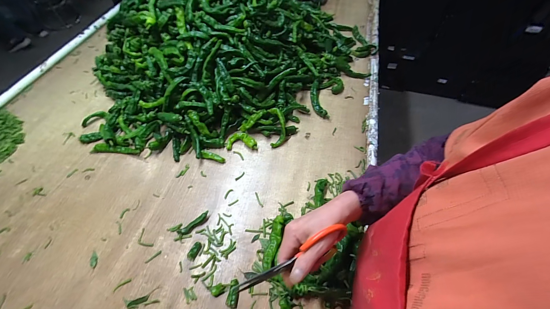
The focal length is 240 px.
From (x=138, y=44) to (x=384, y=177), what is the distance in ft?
2.62

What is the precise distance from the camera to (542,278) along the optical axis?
14.1cm

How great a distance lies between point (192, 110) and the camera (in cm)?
65.7

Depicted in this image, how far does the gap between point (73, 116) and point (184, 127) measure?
440mm

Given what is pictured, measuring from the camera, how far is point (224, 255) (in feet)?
1.71

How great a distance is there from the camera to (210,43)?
671mm

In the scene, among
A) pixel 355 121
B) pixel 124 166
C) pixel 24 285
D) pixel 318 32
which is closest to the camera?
pixel 24 285

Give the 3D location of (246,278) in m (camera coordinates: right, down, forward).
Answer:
(-0.059, 0.258, 0.493)

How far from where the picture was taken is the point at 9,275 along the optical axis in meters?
0.51

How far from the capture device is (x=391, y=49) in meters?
1.73

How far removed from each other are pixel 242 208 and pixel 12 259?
51.8cm

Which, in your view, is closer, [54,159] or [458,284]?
[458,284]

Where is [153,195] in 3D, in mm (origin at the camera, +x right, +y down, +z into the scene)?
(-313, 105, 608)

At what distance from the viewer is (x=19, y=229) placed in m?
0.57

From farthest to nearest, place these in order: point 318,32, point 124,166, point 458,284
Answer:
point 318,32, point 124,166, point 458,284

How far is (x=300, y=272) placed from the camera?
1.039ft

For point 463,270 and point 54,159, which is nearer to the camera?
point 463,270

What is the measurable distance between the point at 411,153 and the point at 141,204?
2.000ft

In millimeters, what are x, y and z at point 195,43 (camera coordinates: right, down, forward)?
(-237, -333, 708)

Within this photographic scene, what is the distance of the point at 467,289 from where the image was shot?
183 mm

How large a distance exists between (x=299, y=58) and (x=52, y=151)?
0.81 m

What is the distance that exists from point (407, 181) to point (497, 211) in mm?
178

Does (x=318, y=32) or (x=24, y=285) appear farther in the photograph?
(x=318, y=32)
